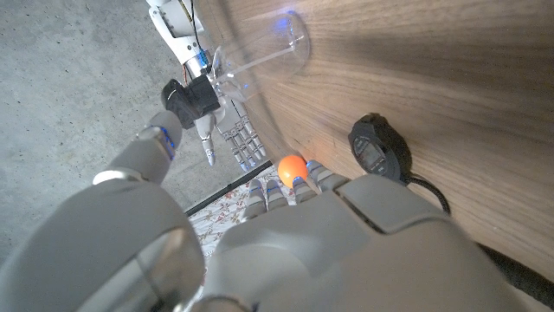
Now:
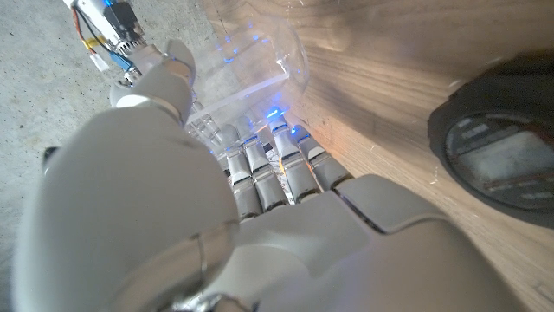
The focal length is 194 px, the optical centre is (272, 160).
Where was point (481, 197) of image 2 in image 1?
[371, 173]
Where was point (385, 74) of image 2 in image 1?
[334, 114]
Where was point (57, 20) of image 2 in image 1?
[103, 61]
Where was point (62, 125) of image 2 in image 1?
[94, 142]
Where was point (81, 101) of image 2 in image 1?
[112, 123]
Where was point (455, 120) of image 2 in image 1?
[354, 137]
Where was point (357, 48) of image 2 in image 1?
[320, 99]
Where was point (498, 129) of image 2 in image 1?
[365, 141]
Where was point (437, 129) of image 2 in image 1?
[351, 142]
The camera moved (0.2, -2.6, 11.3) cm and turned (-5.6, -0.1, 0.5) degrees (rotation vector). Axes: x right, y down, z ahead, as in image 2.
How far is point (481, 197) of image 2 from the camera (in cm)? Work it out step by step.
Match in image 1: (371, 173)
Lens distortion: small
Corrected for the turn = (371, 173) rotated by (5.6, 0.1, -0.5) degrees = (371, 153)
Parallax in x = 371 - 481 = -110 px
Pixels from centre = 371 - 272 = 99 px
Depth = (focal length * move right - pixels from centre * move ahead) / parallax = (194 * 0.2 - 99 * 11.3) / (-110) = (38.8 - 1118.7) / (-110) = -1079.9 / (-110) = 9.8 cm
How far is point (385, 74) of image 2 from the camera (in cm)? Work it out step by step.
Match in image 1: (334, 114)
Lens distortion: small, but non-square pixels can throw off triangulation
Depth by eye: about 13.7 cm
